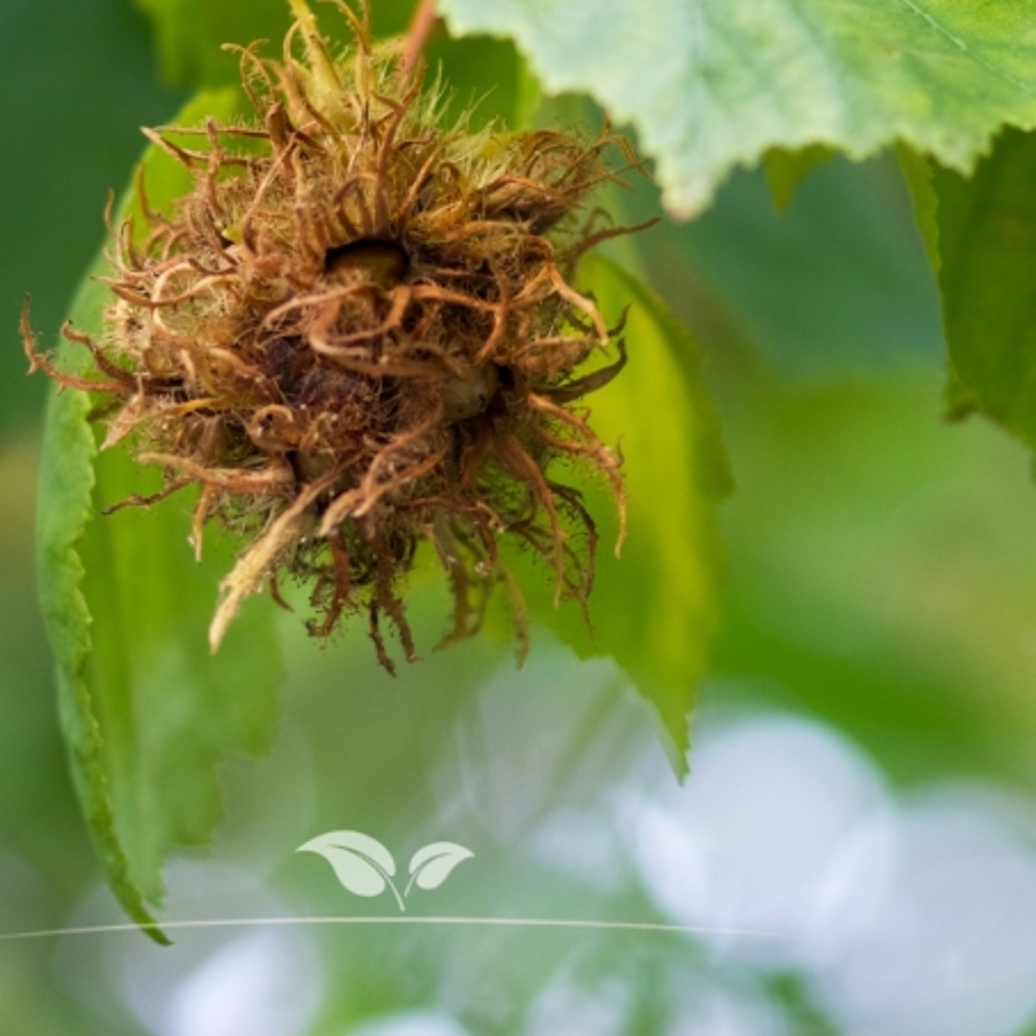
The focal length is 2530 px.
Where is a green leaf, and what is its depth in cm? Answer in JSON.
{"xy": [140, 627], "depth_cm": 25.8}
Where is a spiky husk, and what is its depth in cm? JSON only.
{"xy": [369, 339], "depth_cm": 22.1}
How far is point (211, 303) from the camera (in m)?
0.228
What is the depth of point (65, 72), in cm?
37.1
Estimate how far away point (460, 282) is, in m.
0.226
